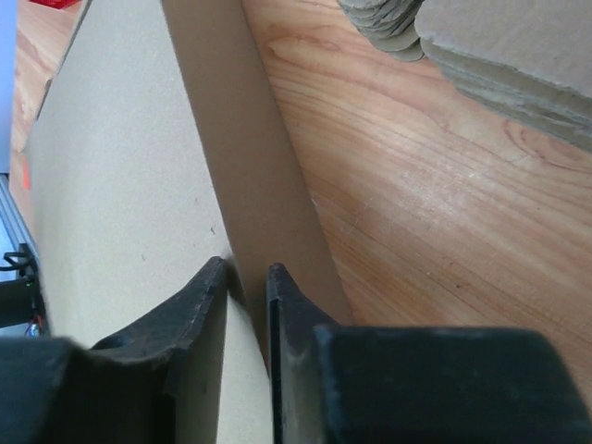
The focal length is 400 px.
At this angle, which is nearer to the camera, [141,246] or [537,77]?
[537,77]

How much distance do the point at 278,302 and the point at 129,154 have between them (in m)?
0.141

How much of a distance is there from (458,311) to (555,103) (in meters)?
0.083

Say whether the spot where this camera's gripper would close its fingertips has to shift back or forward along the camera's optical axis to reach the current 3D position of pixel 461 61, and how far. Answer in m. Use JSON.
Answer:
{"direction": "back", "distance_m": 0.041}

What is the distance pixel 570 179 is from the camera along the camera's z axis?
4.98 inches

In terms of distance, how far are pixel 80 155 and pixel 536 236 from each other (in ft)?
0.872

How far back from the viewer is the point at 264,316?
0.455ft

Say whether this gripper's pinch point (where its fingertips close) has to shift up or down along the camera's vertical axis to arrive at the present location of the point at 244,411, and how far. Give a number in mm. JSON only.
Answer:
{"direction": "down", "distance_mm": 51}

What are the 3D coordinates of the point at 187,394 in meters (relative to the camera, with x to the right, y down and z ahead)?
(-0.019, 0.030, 0.068)

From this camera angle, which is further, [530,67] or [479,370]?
[530,67]

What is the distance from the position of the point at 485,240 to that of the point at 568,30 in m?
0.071

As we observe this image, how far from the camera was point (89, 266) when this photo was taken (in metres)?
0.261

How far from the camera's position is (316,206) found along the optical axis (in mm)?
193

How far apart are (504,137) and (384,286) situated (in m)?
0.073

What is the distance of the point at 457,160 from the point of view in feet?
0.485

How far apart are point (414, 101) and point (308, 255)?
0.075m

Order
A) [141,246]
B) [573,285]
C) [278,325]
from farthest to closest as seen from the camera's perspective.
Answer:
1. [141,246]
2. [573,285]
3. [278,325]

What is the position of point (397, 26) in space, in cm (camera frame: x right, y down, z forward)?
(3.4, -6.6, 13.5)

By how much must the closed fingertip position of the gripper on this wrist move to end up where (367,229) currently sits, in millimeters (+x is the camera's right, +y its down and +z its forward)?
(49, -14, 27)

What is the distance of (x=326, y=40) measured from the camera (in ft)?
0.599

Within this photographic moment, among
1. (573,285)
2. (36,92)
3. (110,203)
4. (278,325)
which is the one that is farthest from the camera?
(36,92)

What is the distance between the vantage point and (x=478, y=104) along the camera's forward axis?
142 millimetres

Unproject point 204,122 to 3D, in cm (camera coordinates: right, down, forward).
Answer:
(-3.7, -4.0, 15.7)

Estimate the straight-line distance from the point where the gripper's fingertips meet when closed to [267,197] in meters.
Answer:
0.033

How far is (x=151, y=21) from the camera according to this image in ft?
0.580

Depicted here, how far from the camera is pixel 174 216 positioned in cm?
16.8

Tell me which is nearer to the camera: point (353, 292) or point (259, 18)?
point (353, 292)
